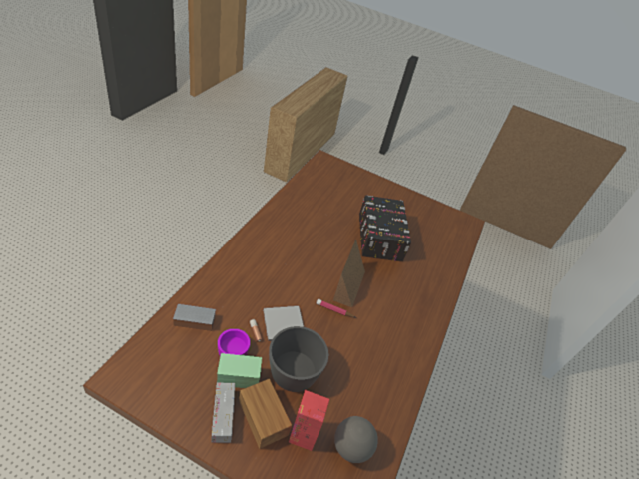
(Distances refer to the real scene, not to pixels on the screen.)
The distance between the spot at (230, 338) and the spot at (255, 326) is 5.0 cm.
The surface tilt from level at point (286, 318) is 0 deg.
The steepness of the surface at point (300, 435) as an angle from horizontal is 90 deg.
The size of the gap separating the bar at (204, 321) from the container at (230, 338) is 2.8 cm.
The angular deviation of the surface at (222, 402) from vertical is 90 deg.
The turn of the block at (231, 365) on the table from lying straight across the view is 1 deg.
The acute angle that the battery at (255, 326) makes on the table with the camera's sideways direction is 68 deg.
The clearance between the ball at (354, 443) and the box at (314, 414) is 2.7 cm.
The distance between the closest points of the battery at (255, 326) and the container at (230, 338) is 1.6 cm.
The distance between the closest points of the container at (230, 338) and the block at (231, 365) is 0.7 cm.
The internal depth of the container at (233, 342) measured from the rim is 2.0 cm.
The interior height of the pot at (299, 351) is 6.1 cm.
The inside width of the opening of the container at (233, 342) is 4.9 cm.
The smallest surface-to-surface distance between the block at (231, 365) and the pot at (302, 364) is 1.3 cm.
